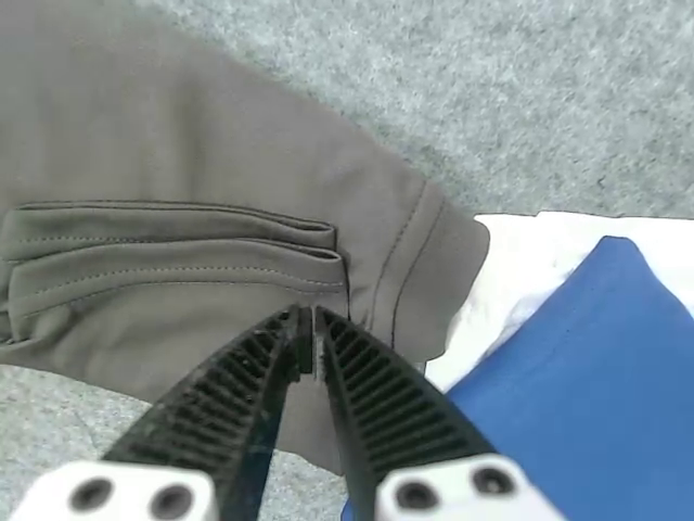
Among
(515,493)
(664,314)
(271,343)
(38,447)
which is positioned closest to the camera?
(515,493)

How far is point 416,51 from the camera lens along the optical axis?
152 mm

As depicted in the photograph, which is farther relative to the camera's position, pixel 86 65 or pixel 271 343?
pixel 86 65

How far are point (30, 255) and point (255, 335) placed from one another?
9.6 cm

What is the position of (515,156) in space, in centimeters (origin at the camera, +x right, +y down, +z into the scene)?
(5.8, -3.2, 16.4)

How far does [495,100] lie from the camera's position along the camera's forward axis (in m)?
0.16

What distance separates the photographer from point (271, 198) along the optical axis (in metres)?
0.17

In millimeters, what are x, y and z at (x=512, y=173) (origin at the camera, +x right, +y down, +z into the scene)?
(58, -27, 166)

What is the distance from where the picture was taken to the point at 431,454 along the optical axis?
0.09 metres

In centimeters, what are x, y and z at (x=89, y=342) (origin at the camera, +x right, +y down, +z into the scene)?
(-8.8, 3.1, 17.3)

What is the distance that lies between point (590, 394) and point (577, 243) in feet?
0.17

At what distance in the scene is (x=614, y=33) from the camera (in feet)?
0.49

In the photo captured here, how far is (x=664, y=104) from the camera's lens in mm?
156

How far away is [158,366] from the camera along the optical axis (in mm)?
178

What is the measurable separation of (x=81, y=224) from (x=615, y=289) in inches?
6.75

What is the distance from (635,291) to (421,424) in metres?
0.10

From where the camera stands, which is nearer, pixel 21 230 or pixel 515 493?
pixel 515 493

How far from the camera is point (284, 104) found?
0.517 feet

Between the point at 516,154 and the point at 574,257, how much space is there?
0.133 feet

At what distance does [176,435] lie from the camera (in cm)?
8.6

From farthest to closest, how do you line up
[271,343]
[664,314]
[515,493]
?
[664,314], [271,343], [515,493]

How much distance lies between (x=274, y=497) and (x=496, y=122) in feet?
0.61

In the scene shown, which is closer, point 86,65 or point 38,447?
point 86,65
